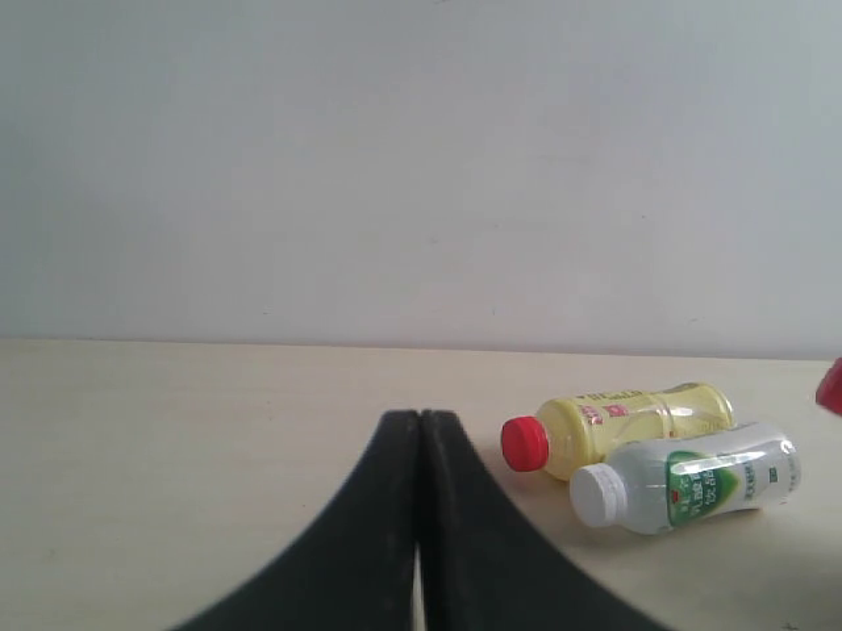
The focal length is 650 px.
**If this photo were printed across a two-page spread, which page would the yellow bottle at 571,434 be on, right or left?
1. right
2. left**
1. right

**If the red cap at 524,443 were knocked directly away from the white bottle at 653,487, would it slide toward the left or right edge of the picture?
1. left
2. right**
1. left

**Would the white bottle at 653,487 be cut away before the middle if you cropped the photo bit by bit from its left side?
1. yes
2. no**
2. no

